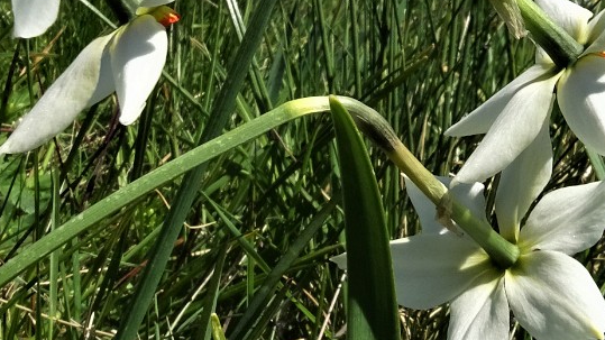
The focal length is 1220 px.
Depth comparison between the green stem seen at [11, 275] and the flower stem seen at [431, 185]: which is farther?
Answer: The flower stem sits farther back.
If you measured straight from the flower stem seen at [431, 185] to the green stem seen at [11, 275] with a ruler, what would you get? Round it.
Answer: 8 centimetres or so.
